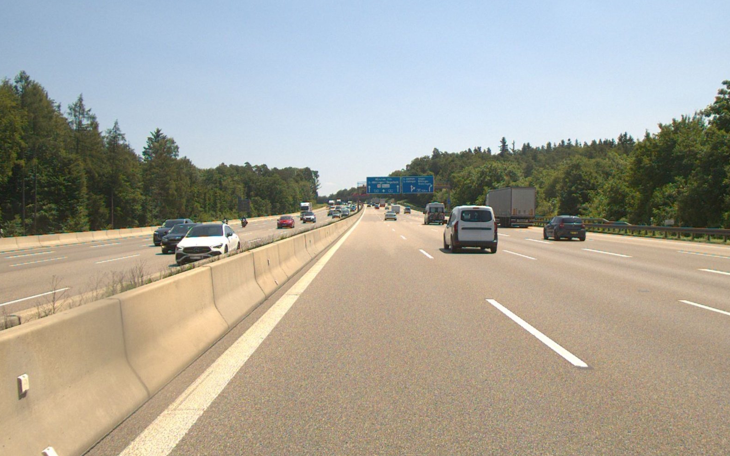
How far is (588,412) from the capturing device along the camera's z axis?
230 inches

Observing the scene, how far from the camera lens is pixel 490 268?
20861 mm

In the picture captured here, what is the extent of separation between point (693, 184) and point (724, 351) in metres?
49.4

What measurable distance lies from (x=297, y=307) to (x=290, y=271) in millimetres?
5259

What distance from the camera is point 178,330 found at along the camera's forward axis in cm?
761

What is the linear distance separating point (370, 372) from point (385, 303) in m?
5.38

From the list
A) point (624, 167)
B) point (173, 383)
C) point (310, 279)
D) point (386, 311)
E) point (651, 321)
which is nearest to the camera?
point (173, 383)

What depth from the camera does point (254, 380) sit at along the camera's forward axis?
687cm

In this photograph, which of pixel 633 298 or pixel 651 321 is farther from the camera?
pixel 633 298

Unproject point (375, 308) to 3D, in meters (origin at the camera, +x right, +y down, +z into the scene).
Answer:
(0.17, 1.23, 12.03)

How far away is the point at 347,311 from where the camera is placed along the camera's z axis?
11.7 metres

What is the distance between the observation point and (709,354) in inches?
323

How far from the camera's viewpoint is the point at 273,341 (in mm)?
8834

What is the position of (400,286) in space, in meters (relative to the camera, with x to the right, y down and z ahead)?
(0.75, 1.17, 15.54)

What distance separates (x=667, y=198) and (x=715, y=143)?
7381 millimetres

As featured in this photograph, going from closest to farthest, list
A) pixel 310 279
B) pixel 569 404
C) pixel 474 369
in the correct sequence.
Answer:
1. pixel 569 404
2. pixel 474 369
3. pixel 310 279

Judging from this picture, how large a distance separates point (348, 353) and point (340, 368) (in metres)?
0.89

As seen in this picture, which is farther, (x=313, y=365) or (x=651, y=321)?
(x=651, y=321)

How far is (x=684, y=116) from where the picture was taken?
66.3 m

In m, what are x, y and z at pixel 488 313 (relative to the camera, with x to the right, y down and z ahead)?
(1.92, 1.27, 11.57)

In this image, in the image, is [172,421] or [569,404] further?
[569,404]

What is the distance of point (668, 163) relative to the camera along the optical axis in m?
65.7

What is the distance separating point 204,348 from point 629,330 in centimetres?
567
